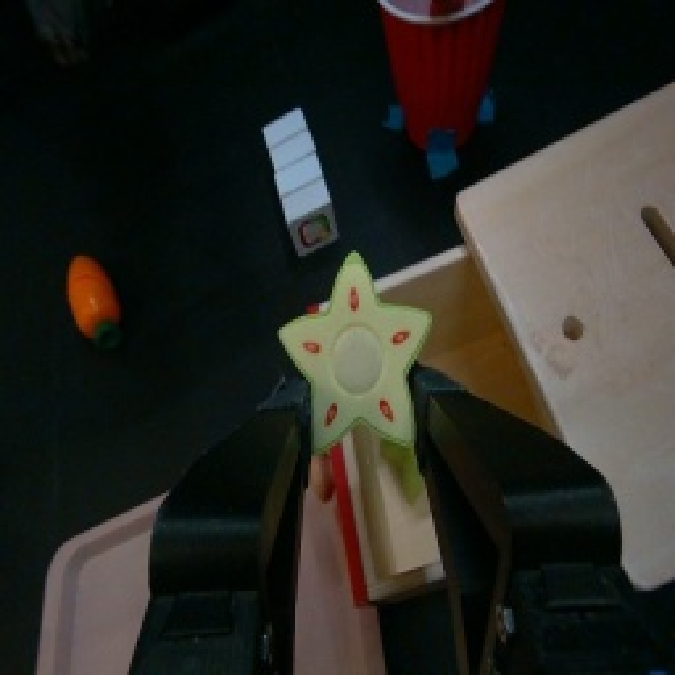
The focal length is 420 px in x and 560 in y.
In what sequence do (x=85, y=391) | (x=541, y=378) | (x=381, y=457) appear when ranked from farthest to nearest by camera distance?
(x=85, y=391) → (x=381, y=457) → (x=541, y=378)

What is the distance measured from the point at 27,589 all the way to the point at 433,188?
0.39m

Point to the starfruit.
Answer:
(359, 365)

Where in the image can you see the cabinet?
[573,264]

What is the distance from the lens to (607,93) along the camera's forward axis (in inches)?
13.44

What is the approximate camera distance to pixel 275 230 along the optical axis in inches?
14.28

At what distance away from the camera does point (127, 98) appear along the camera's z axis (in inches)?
18.99

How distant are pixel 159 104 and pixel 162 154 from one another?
6.6cm

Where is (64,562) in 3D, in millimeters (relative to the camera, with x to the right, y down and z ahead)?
(-192, 119, 286)

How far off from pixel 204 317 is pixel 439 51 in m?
0.23

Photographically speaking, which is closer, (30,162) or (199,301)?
(199,301)

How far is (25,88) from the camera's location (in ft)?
1.78

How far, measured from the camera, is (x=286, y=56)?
1.465 feet

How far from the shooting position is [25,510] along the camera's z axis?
1.069ft

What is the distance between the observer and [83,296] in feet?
1.11

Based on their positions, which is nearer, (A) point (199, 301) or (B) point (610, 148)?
(B) point (610, 148)

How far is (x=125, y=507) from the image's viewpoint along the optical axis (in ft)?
1.00

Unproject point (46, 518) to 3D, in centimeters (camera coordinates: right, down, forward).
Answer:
(-22.8, 10.6, 31.8)

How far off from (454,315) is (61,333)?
0.34 metres
